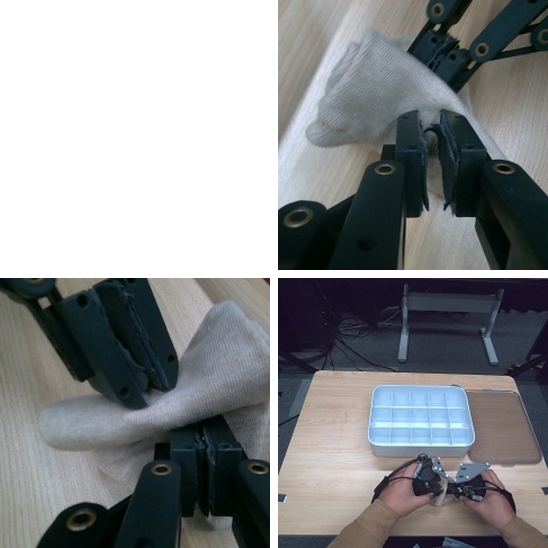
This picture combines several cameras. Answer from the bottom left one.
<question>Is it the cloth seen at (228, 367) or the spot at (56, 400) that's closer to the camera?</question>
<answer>The cloth seen at (228, 367)</answer>
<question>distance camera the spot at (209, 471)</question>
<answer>6.2 centimeters</answer>
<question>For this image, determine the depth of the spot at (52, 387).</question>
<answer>14.2 centimeters</answer>
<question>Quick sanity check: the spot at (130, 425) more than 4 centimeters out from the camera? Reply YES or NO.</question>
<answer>YES</answer>
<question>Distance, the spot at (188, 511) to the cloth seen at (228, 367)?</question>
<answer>4.2 centimeters</answer>
